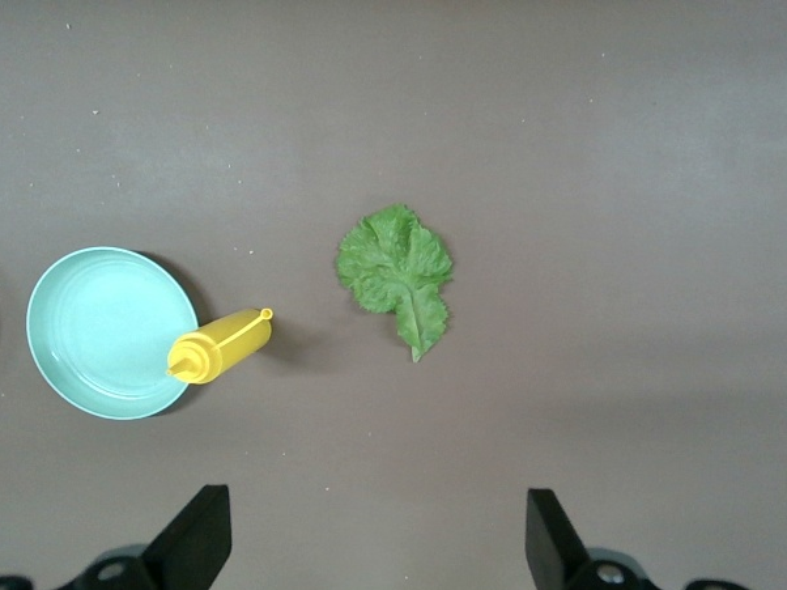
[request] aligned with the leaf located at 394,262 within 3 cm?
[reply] No.
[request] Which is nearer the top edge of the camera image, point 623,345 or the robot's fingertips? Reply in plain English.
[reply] Point 623,345 is closer to the top edge than the robot's fingertips.
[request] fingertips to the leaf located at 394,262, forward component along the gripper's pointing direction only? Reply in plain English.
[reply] Ignoring sideways offset, the leaf located at 394,262 is ahead of the fingertips along the gripper's axis by 39.6 cm.
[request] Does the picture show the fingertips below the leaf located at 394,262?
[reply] Yes.
